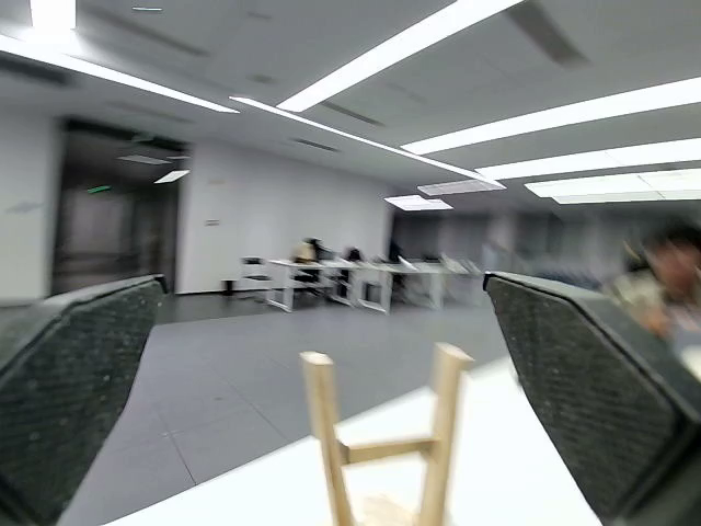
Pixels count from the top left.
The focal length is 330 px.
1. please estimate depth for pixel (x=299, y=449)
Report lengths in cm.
57.5 centimetres
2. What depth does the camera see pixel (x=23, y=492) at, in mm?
50 millimetres
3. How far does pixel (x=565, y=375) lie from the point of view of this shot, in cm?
6.4 centimetres
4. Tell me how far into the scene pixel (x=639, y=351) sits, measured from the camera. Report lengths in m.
0.053 metres
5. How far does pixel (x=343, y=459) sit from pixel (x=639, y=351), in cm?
31.8 centimetres
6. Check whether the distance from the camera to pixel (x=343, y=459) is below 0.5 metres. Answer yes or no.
yes
